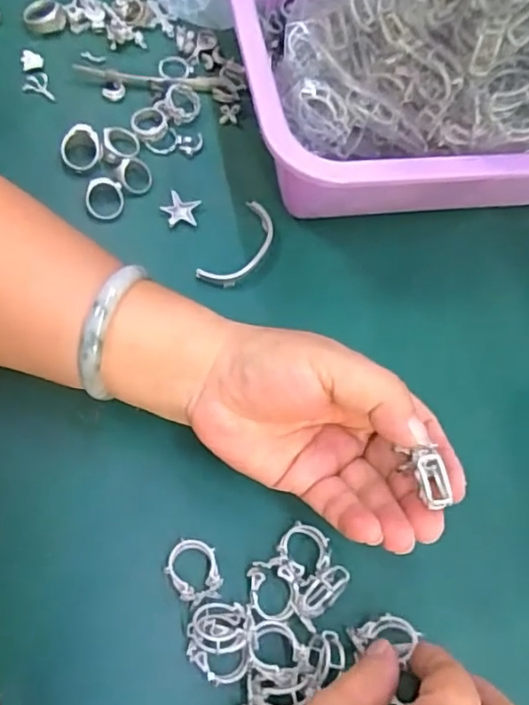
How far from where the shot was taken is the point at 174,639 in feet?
0.904

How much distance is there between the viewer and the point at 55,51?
0.401 meters

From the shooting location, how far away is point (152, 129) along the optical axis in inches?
15.37

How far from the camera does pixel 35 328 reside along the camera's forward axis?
0.265 metres

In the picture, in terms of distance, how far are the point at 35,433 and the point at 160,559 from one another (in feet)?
0.315

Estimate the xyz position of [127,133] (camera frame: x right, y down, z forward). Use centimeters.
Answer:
(-9.0, -13.8, 38.5)

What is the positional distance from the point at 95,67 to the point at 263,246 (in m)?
0.169

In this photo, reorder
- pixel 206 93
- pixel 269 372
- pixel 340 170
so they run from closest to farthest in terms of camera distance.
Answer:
1. pixel 269 372
2. pixel 340 170
3. pixel 206 93

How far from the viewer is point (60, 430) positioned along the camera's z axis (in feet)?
1.023

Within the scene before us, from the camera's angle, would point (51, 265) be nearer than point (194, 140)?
Yes

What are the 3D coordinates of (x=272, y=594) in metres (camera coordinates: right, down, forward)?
(0.003, 0.124, 0.298)

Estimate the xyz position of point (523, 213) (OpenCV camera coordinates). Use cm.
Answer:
(17.0, -9.1, 43.4)

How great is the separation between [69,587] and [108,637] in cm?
3.1

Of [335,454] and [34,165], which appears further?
[34,165]

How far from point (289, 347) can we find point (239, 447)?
51mm

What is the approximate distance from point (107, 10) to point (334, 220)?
0.215 metres

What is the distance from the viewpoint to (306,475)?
0.274m

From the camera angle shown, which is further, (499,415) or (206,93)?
(206,93)

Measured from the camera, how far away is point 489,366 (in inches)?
15.02

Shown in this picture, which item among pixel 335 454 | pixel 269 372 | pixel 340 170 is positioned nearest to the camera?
pixel 269 372

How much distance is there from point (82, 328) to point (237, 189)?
16.6 centimetres

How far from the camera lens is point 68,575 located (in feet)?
0.912

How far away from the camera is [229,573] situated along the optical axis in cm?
29.4
